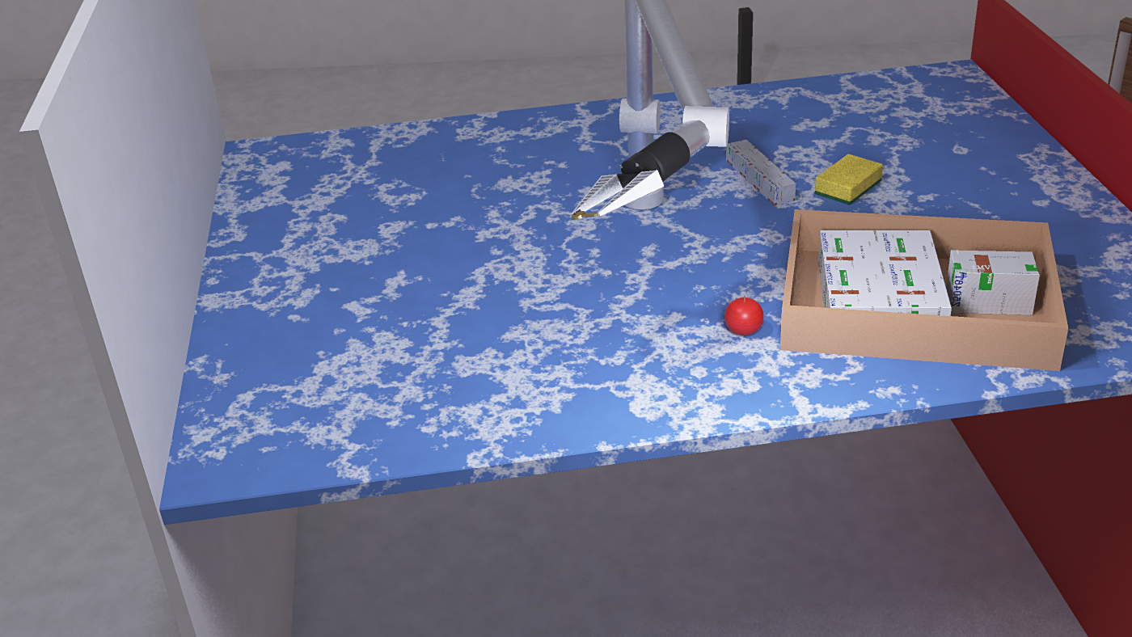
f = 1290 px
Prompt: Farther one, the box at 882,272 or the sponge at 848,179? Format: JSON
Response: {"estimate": "sponge"}

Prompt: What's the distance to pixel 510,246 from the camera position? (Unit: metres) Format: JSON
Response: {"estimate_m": 2.2}

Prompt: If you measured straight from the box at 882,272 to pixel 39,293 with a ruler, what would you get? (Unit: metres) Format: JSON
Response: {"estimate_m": 2.8}

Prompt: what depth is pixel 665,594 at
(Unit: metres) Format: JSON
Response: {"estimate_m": 2.7}

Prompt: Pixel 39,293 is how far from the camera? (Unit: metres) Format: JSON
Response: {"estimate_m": 3.9}

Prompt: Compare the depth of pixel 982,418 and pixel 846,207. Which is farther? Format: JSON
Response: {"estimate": "pixel 982,418"}

